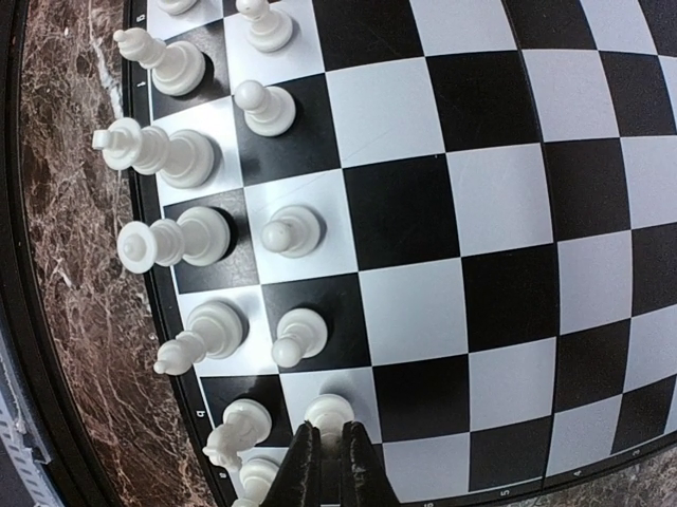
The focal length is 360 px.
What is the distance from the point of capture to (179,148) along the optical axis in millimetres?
99

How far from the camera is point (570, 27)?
8.8 cm

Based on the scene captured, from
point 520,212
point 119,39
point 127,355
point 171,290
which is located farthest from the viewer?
point 127,355

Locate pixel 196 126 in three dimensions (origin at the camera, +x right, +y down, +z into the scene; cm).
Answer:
(-4.5, -4.3, 11.2)

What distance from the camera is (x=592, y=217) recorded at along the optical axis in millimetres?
96

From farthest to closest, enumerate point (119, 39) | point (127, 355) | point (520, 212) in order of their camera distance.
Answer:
point (127, 355), point (520, 212), point (119, 39)

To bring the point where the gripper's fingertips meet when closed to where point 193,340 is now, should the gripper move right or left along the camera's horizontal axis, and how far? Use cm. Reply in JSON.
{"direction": "left", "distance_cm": 3.9}

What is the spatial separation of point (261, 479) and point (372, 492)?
2.94 inches

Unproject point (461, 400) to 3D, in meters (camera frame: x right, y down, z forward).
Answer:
(0.045, 0.049, 0.110)

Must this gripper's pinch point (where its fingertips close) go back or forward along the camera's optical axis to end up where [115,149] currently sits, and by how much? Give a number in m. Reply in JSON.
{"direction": "back", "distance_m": 0.021}

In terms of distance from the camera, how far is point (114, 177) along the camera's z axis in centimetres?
13.7

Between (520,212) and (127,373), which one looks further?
(127,373)

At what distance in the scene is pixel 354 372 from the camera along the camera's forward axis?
0.374 ft

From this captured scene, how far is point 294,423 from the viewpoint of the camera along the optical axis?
12.0cm

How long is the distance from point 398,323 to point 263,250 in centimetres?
4.8

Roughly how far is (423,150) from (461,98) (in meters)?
0.02

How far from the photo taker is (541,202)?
9.8 centimetres

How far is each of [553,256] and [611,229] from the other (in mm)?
25

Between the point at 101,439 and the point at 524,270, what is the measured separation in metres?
0.22

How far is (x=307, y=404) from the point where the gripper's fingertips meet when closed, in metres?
0.03

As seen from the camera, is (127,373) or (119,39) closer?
(119,39)

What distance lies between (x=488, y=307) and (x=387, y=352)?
35 mm

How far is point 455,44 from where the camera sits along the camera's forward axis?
96 millimetres

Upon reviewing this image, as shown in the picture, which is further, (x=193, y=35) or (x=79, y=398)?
(x=79, y=398)

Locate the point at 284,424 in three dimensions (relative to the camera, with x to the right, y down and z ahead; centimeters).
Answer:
(-1.6, 6.1, 12.1)

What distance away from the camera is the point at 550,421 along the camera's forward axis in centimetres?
10.6

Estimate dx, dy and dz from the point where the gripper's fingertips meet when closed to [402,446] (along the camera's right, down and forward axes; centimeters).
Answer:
(2.6, 1.7, 2.2)
